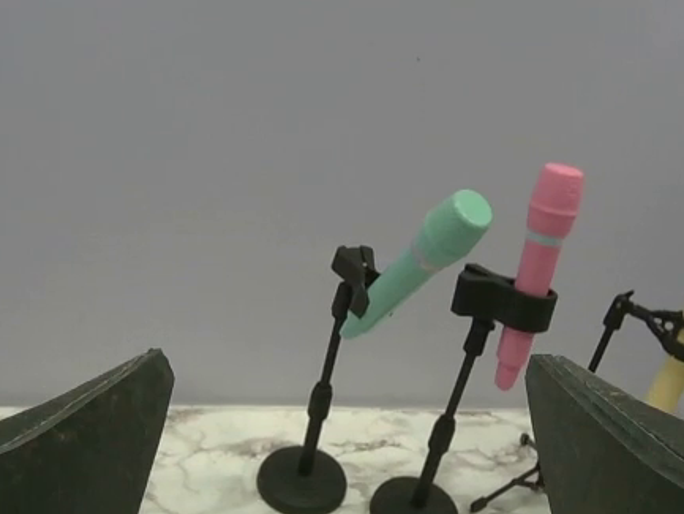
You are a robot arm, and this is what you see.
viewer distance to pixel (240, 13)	66.4 centimetres
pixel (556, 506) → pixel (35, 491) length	9.6 centimetres
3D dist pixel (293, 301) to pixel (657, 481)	75.5 centimetres
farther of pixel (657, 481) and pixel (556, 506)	pixel (556, 506)
